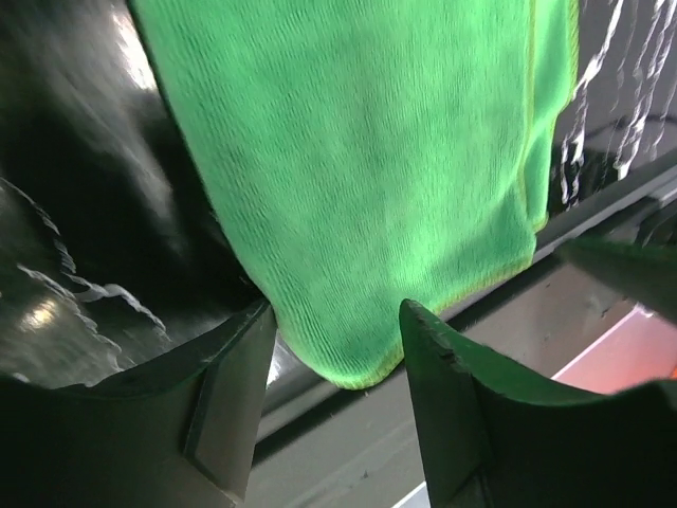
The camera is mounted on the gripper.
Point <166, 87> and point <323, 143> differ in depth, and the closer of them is point <166, 87>.
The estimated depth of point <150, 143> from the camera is 108 millimetres.
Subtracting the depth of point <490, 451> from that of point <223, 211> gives 54 millimetres.
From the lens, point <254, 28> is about 102 millimetres away.
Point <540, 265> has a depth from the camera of 264 millimetres.
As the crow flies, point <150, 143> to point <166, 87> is 15 millimetres.
